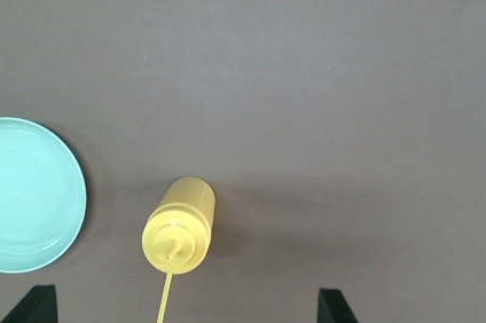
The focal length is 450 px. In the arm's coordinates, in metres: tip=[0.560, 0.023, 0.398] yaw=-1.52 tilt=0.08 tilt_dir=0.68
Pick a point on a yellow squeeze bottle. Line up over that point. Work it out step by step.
Yellow squeeze bottle: pixel (175, 238)
Spot straight below the gripper: (225, 170)
Gap right in the image ≈ -0.039 m
Gap up in the image ≈ -0.040 m
Image right, in the arm's axes = (cos(yaw), sin(yaw)) = (cos(-1.52), sin(-1.52)) = (0.051, -0.999)
Image up, in the arm's axes = (-sin(yaw), cos(yaw)) = (0.999, 0.051)
Move = gap right × image right + gap up × image up = -0.039 × (0.051, -0.999) + (-0.040) × (0.999, 0.051) = (-0.042, 0.037) m
Goal = tip + move = (0.560, 0.023) + (-0.042, 0.037) = (0.518, 0.060) m
Length of the move = √((-0.042)² + 0.037²) = 0.056 m
Lined up to begin with (within 0.02 m)? 0.056 ≥ 0.02, so no
